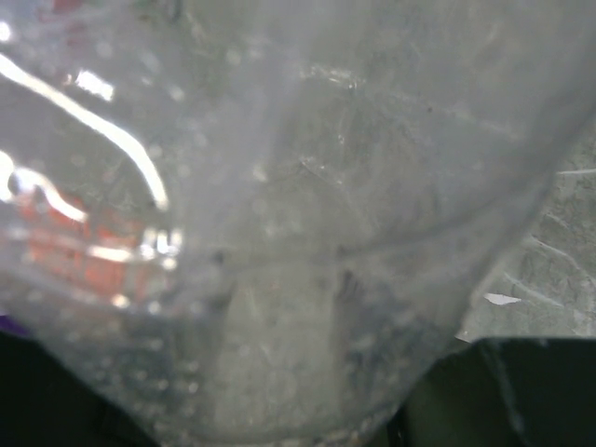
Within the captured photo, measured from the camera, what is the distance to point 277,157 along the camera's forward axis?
28.9 centimetres

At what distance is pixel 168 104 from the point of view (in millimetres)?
315

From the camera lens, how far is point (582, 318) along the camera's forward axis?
21.1cm

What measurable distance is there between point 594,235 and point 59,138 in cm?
38.9

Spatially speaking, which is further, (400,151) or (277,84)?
(277,84)

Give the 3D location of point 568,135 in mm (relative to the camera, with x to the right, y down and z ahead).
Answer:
(176, -59, 234)

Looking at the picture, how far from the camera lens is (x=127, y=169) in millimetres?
285

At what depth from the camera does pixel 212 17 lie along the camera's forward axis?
0.346 meters

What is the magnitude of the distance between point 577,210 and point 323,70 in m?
0.210

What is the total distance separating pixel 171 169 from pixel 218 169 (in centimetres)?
3.7

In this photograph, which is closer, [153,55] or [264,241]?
[264,241]

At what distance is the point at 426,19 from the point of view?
26.8 cm

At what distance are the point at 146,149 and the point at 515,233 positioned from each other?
11.01 inches

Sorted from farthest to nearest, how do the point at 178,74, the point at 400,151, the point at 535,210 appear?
the point at 178,74, the point at 400,151, the point at 535,210

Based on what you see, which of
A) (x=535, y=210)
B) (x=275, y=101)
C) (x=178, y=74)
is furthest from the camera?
(x=178, y=74)

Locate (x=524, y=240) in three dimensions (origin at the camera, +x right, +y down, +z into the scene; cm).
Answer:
(14.4, 0.9, 22.8)

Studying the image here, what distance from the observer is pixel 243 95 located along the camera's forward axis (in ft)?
1.035

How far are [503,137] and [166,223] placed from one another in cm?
23.8

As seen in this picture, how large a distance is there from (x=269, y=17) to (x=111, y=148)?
7.15 inches

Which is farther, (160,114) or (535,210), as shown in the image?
(160,114)

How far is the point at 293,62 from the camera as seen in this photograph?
31.3 cm

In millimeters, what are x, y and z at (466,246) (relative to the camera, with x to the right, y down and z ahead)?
(114, 14, 244)

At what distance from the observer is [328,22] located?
308 millimetres
